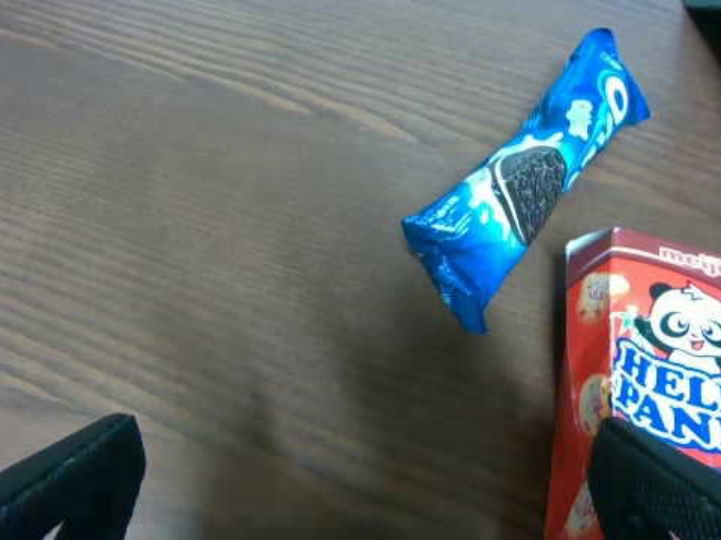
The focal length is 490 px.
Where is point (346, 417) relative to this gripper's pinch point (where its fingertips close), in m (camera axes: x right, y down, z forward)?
(-0.005, 0.022, 0.089)

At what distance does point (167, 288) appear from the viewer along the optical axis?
0.206 meters

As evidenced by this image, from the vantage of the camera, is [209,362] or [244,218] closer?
[209,362]

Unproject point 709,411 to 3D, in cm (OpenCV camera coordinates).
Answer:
(10.7, 4.4, 14.7)

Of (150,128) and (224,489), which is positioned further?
(150,128)

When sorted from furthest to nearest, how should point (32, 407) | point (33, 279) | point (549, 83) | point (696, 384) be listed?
point (549, 83) → point (33, 279) → point (32, 407) → point (696, 384)

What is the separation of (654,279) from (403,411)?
10.3cm

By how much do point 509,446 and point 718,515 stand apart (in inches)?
5.01

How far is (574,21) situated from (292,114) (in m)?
0.230

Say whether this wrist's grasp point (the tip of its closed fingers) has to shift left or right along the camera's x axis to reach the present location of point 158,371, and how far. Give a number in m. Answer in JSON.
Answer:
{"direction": "left", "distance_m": 0.077}

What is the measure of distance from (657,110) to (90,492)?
350mm

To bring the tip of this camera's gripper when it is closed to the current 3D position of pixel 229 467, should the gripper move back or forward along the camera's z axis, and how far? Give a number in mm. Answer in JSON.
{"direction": "forward", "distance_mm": 76}

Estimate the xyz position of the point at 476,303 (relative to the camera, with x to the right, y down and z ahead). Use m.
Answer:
(0.047, 0.014, 0.196)

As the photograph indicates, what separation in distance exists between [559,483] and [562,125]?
0.150 metres

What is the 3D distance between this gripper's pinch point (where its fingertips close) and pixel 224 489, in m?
0.095

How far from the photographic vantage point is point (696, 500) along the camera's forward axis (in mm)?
66

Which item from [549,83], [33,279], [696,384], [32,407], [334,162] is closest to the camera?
[696,384]

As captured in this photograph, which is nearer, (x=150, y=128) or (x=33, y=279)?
(x=33, y=279)

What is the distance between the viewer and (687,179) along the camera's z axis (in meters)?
0.271

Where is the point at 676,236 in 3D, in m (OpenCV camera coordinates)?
(0.162, -0.017, 0.248)

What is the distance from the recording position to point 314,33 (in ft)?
1.026

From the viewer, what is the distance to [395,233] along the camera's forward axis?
0.233 m

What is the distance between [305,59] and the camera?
297 millimetres

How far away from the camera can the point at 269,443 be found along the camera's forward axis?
0.176 metres

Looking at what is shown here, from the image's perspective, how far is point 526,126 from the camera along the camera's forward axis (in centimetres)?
23.4

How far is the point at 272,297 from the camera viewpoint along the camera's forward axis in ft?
0.683

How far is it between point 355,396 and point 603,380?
3.45 inches
